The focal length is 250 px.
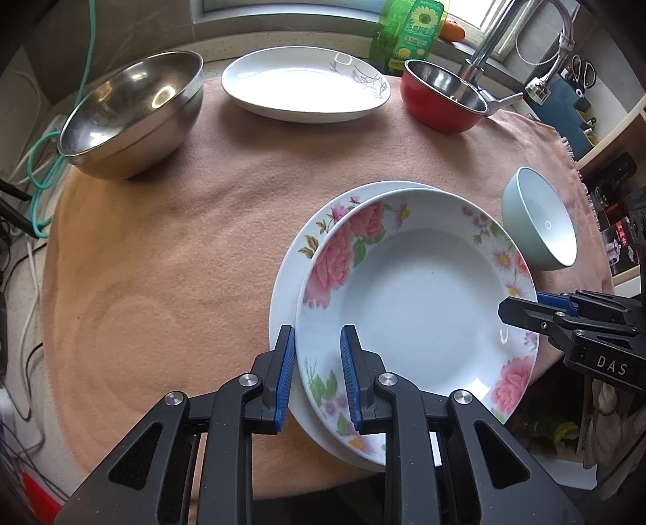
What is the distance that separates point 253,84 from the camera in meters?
0.221

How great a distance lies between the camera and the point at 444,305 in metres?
0.156

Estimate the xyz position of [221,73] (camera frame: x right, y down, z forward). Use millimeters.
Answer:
(-152, -307, 280)

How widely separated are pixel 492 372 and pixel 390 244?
0.122 metres

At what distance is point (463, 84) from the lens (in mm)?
214

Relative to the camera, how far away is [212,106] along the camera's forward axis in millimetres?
205

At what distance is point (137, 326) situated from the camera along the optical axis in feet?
0.453

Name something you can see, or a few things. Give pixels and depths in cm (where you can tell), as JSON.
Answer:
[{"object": "white oval plate", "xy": [303, 85], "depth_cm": 23.3}, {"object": "pink cloth", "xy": [182, 242], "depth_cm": 16.1}, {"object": "steel bowl", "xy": [133, 113], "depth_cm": 14.9}, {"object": "flatter flowered plate", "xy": [289, 275], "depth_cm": 13.7}, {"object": "faucet", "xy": [485, 49]}, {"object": "red pot", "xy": [440, 97], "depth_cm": 18.1}]

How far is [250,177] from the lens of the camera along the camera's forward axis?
179mm

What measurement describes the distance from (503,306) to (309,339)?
0.133 meters

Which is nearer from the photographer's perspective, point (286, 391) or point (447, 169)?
point (286, 391)

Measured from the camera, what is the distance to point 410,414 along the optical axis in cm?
6.1

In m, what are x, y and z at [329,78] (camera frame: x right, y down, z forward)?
(0.014, -0.238, 0.244)

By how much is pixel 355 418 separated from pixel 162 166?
0.230 meters

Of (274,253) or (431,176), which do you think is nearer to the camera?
(274,253)

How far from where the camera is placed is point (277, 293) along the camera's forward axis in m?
0.132

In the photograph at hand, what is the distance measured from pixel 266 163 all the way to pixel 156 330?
0.150 m
